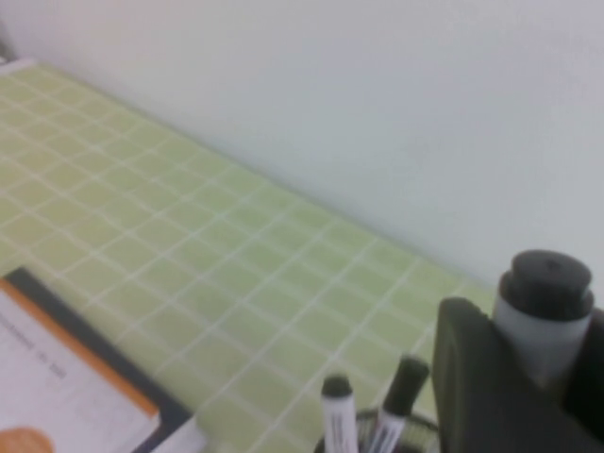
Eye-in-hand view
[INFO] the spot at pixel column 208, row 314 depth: 0.508 m
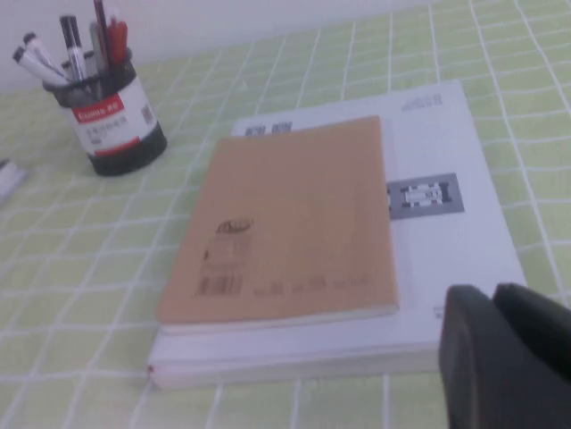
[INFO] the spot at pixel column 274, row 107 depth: 0.599 m
